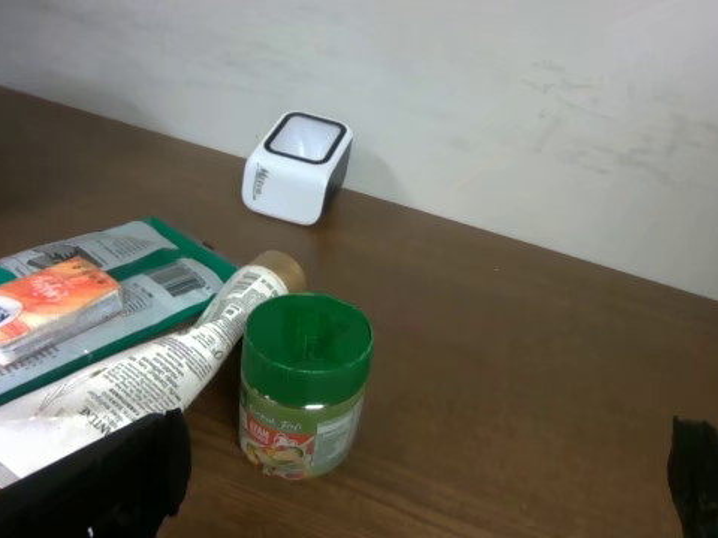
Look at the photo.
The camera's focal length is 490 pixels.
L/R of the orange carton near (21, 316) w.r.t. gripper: left
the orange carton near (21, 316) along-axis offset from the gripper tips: 0.167 m
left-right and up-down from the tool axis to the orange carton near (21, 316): 0.229 m left, then 0.070 m down
